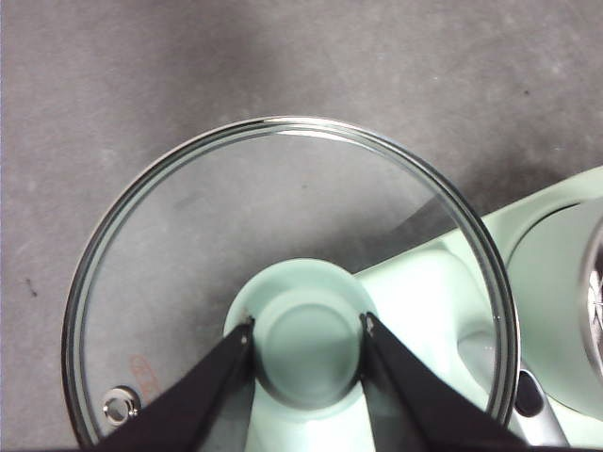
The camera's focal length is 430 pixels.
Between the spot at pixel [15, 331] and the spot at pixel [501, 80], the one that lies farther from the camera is the spot at pixel [501, 80].
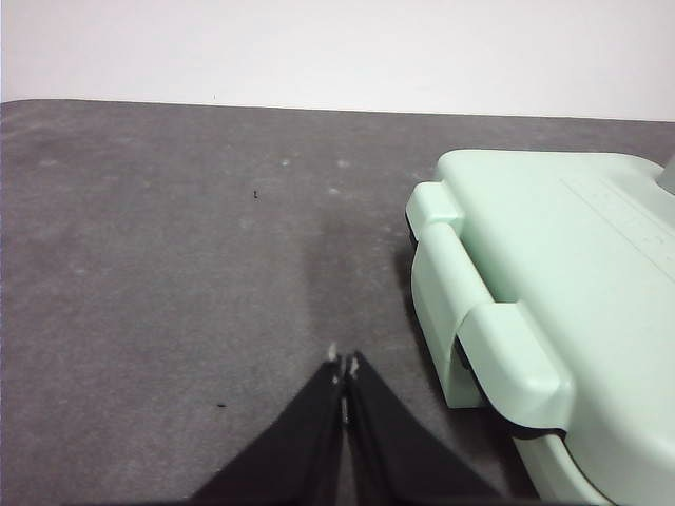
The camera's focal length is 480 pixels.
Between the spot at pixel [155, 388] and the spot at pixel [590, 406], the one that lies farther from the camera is the spot at pixel [155, 388].
